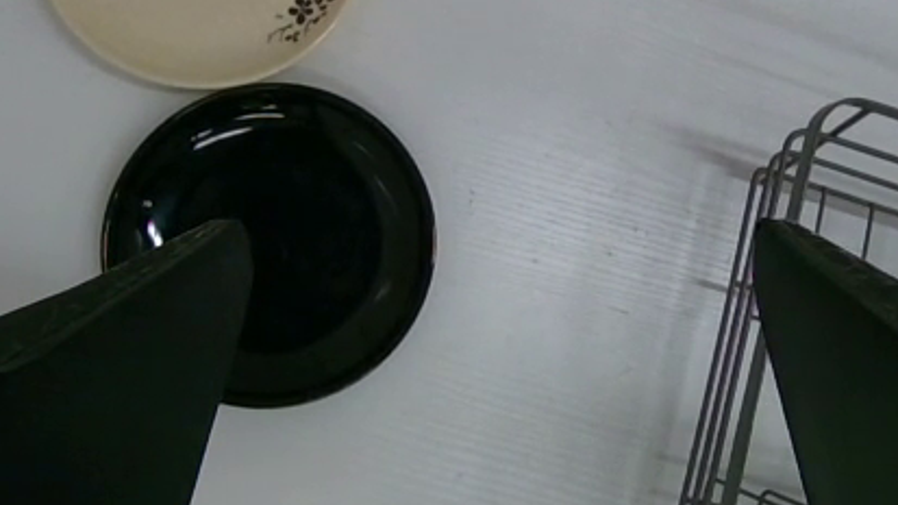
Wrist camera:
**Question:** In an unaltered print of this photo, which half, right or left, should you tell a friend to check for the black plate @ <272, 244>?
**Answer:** left

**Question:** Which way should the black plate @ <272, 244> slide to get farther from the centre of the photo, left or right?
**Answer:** left

